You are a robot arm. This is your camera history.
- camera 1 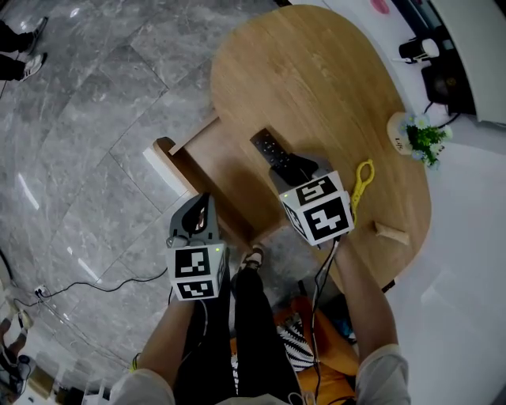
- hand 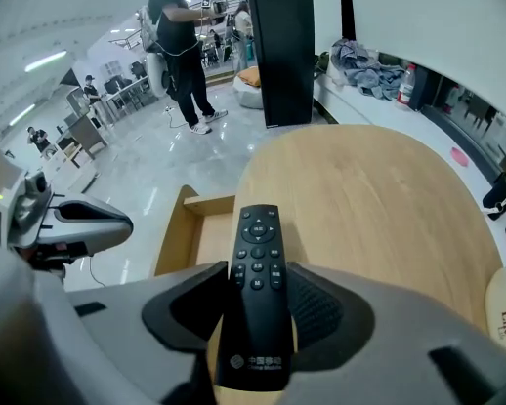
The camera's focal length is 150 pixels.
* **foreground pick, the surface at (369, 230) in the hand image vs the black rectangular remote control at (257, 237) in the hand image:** the black rectangular remote control at (257, 237) in the hand image
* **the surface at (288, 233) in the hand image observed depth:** 17.9 centimeters
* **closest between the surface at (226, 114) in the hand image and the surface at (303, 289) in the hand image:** the surface at (303, 289) in the hand image
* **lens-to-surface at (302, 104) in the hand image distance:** 98.4 centimeters
